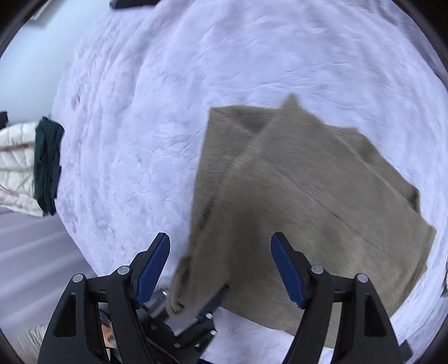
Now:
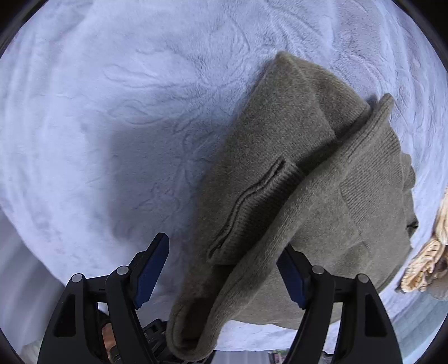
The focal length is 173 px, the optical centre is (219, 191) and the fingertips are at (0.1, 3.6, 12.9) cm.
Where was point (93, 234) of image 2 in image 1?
[138, 225]
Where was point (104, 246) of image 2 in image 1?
[145, 234]
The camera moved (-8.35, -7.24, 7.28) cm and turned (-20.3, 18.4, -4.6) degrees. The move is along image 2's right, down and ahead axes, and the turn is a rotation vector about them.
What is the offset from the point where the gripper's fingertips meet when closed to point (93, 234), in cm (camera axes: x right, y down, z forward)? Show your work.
Match in image 1: (138, 225)
Lens distortion: large, but it mostly cancels out here
With the camera's turn undone = (138, 225) rotated by (20.3, -18.4, 4.6) degrees = (54, 152)
Disparity in y = 152 - 234 = -82 px
Pixels from centre = 152 - 191 = -39 px
Depth = (focal length * move down - pixels from centre * move ahead) / disparity = (173 * (-7.24) - (-39) * 7.28) / (-82) = (-1252.52 - (-283.92)) / (-82) = -968.6 / (-82) = 11.8 cm
Right of the camera ≈ -11.1 cm
Down from the camera ≈ 3.8 cm
From the fingertips = (right, down, depth) - fingertips = (-11.1, 3.8, 11.8) - (0.1, 3.6, 12.9) = (-11.2, 0.2, -1.1) cm
Between the fingers? no
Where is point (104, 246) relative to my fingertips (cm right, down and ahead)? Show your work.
Match in image 1: (145, 234)
Lens distortion: large, but it mostly cancels out here
With the camera's turn undone = (145, 234) rotated by (20.3, -18.4, 4.6) degrees = (67, 164)
Disparity in y = 164 - 246 = -82 px
Pixels from centre = 164 - 191 = -27 px
Depth = (focal length * move down - pixels from centre * move ahead) / disparity = (173 * (-7.24) - (-27) * 7.28) / (-82) = (-1252.52 - (-196.56)) / (-82) = -1055.96 / (-82) = 12.9 cm
Right of the camera ≈ -10.7 cm
Down from the camera ≈ 5.1 cm
From the fingertips = (right, down, depth) - fingertips = (-10.7, 5.1, 12.9) - (0.1, 3.6, 12.9) = (-10.8, 1.5, 0.0) cm
Between the fingers? no
